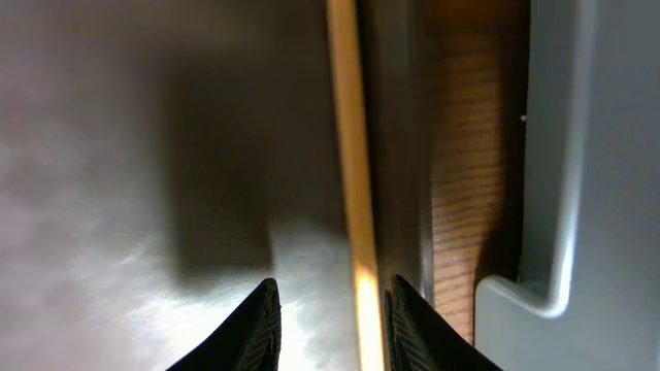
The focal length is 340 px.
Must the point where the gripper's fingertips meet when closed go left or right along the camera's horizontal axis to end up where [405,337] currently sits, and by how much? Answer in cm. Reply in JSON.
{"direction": "right", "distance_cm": 1.8}

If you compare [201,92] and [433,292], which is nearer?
[201,92]

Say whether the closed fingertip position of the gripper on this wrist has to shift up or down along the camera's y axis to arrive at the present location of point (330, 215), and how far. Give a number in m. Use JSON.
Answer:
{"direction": "up", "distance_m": 0.025}

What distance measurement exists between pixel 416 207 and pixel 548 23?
63 millimetres

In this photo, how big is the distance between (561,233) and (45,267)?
14.2 centimetres

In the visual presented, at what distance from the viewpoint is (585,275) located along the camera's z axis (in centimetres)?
8.5

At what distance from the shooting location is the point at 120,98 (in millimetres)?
87

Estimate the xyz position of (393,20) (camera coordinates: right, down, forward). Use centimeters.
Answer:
(1.9, -4.6, 9.4)

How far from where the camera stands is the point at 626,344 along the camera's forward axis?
0.256 feet

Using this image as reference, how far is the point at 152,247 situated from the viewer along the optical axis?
0.10 m

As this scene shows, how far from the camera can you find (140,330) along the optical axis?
0.10 m

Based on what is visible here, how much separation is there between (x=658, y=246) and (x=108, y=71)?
0.436 feet

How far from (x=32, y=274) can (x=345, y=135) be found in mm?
95

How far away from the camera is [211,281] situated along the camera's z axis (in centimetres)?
10.2

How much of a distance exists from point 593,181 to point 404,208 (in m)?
0.05

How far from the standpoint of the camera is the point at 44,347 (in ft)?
0.31

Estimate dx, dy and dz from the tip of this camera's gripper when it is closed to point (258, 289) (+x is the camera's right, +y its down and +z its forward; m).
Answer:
(-0.017, -0.008, -0.011)

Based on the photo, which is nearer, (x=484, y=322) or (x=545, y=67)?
(x=545, y=67)

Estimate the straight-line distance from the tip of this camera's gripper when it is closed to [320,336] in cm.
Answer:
2.5

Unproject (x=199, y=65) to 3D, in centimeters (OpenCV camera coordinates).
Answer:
(-3.4, -3.2, 9.0)

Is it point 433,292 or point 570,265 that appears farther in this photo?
point 433,292

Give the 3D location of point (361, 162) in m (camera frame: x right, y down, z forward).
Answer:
(0.011, -0.007, 0.103)

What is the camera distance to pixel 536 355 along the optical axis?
0.334 ft

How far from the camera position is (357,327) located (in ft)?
0.38

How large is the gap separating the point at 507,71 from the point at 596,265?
0.06 metres
